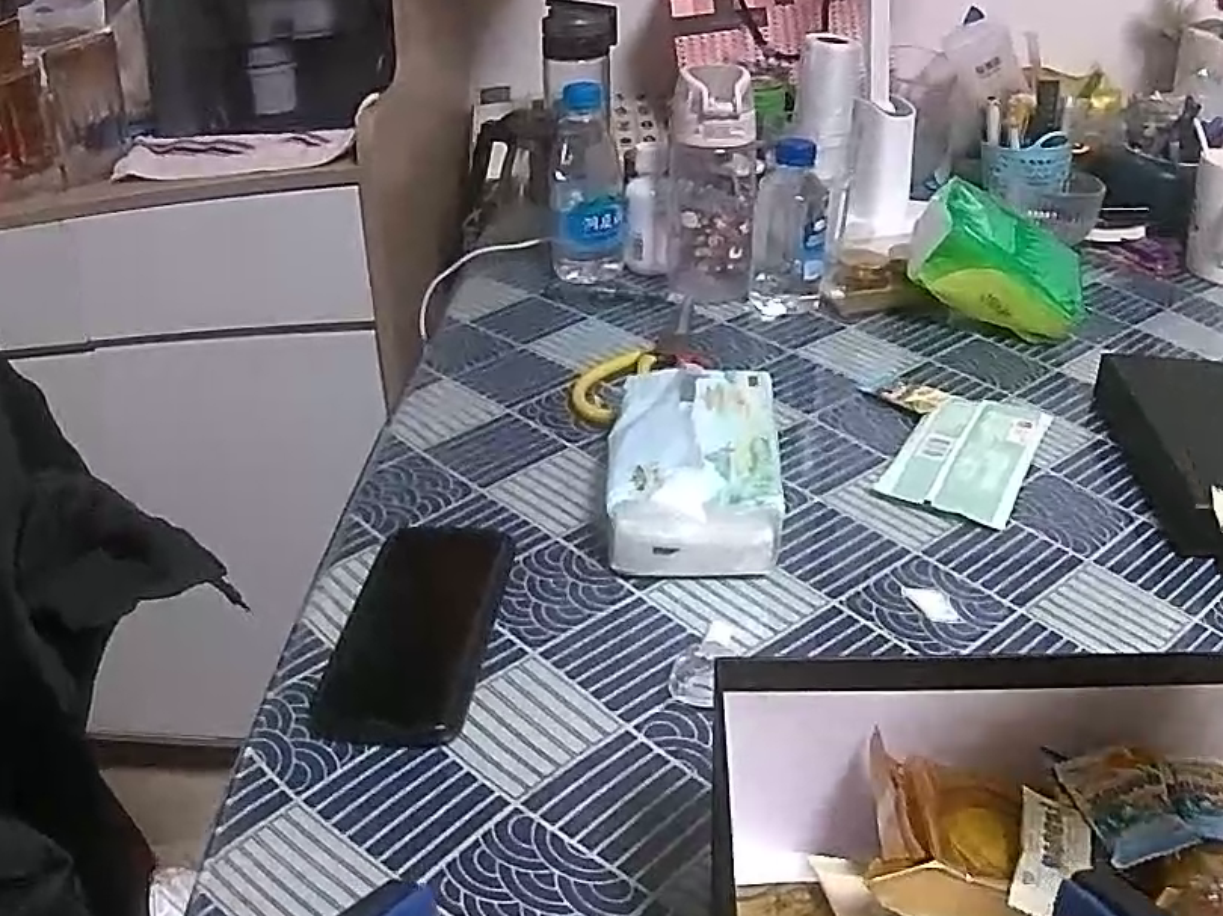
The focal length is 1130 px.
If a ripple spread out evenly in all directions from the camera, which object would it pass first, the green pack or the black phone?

the black phone

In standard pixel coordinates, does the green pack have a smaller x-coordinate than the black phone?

no

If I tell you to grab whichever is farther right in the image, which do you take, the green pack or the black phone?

the green pack

